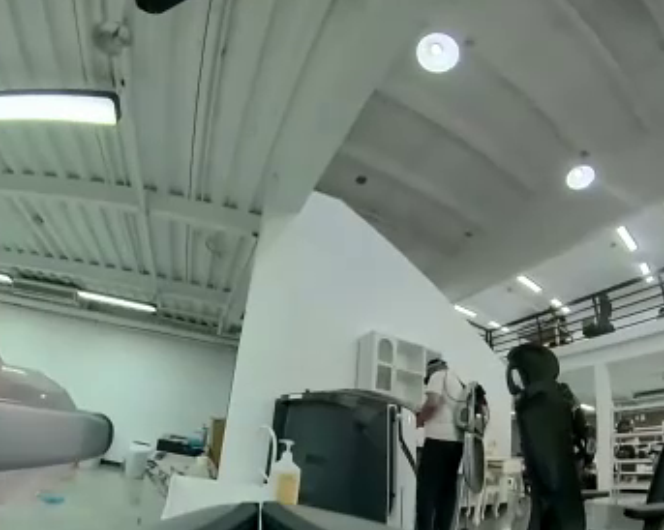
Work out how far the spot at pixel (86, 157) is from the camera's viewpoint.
approximately 193.0 cm

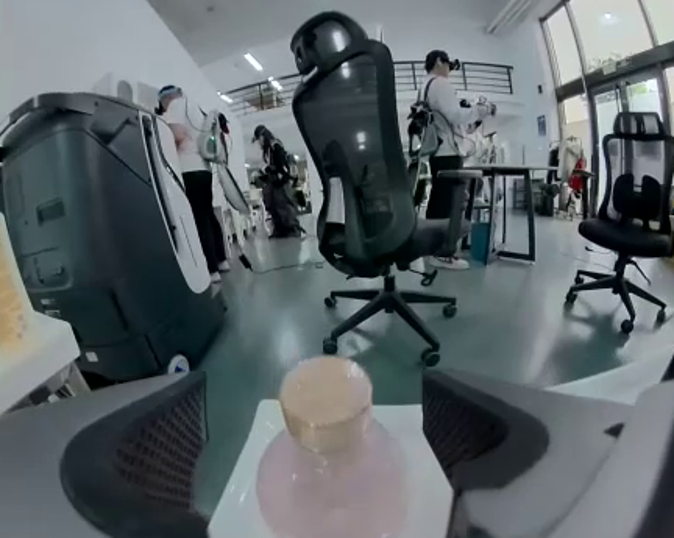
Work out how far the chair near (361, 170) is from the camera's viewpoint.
approximately 73.2 cm

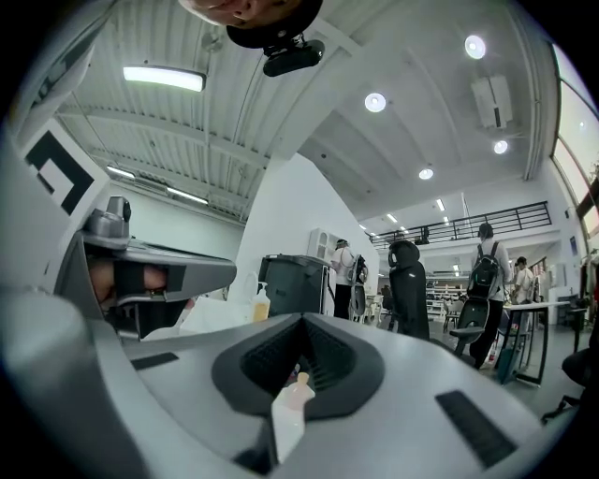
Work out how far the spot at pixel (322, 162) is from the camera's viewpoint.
approximately 561.7 cm

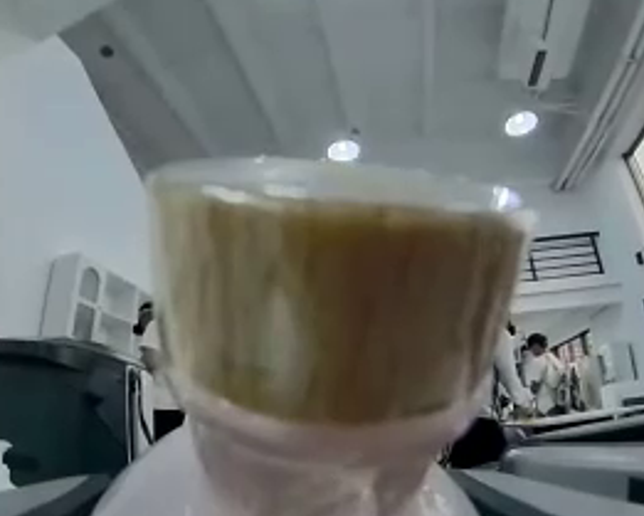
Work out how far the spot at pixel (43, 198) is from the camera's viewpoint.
approximately 213.6 cm

